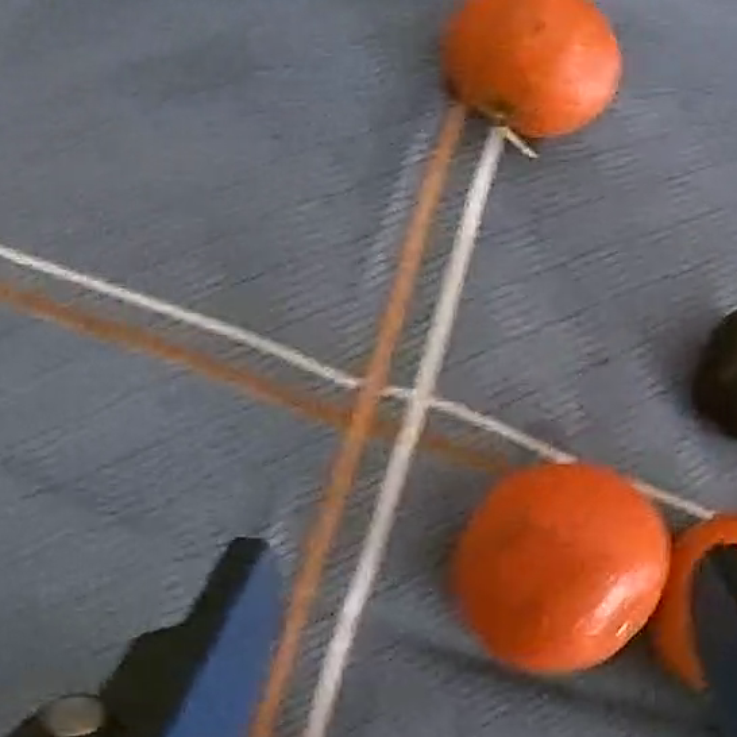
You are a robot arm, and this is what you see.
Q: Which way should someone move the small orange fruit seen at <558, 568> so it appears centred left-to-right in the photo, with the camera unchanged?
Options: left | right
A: left
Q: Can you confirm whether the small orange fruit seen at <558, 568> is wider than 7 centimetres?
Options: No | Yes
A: No
